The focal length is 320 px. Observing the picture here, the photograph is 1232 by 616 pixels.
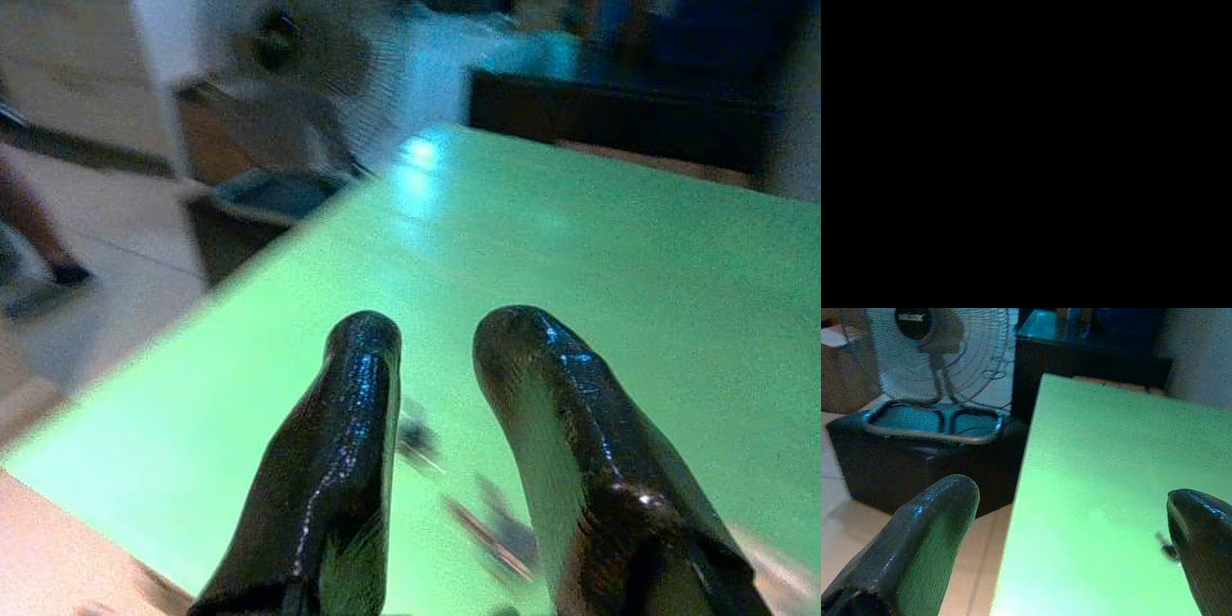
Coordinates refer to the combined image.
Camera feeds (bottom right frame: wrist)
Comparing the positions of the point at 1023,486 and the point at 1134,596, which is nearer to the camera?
the point at 1134,596

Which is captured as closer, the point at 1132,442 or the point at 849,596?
the point at 849,596

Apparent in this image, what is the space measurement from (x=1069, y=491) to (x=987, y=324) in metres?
0.560

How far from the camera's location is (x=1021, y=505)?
38.4 cm

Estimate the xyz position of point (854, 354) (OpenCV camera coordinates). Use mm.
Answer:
(-449, -282, 840)

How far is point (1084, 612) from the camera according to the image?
0.288 metres

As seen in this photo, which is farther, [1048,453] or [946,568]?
[1048,453]

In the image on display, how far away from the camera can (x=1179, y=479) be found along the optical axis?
1.558 ft

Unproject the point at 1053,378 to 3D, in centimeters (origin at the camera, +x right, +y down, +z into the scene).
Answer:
(6.1, -18.7, 70.7)

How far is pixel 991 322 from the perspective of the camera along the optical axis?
78.3 cm

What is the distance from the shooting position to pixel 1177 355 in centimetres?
98.7

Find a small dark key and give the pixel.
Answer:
(1168, 547)

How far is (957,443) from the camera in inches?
34.27

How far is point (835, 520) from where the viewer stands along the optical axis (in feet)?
3.175

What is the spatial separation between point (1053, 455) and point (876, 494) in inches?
28.28

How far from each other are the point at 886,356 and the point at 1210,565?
0.901 metres

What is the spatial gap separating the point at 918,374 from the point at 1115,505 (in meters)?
0.670

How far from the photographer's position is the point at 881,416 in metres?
0.924
